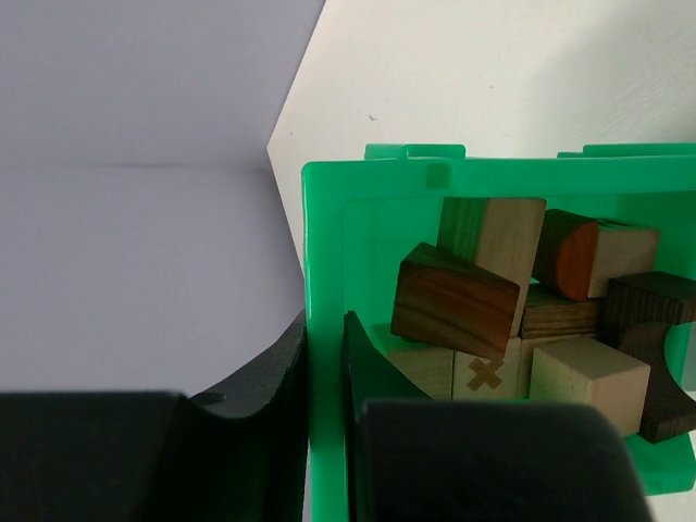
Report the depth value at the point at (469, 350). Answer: approx. 159 millimetres
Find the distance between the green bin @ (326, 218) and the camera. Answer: approx. 109 millimetres
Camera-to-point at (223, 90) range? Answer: approx. 537 millimetres
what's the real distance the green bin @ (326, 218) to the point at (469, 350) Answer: approx. 84 millimetres
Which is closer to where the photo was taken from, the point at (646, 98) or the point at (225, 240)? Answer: the point at (646, 98)
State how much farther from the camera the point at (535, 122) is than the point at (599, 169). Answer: approx. 152 millimetres
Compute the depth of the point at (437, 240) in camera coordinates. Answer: approx. 186 millimetres
